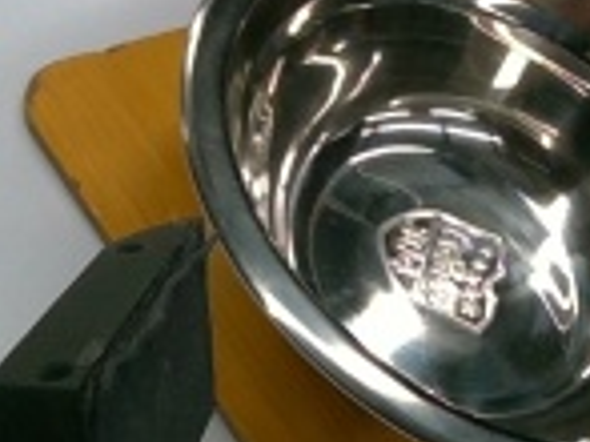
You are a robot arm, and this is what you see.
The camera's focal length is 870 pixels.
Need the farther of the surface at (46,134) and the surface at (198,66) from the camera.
Farther: the surface at (46,134)

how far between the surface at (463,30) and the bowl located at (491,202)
approx 4 cm

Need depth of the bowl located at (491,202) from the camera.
Close to 21 cm.

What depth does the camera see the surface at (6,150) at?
The surface at (6,150) sits about 19 cm away.

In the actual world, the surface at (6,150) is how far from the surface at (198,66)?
approx 6 cm

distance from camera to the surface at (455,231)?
It's 21 cm away.

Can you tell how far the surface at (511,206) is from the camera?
Estimated at 21 cm.

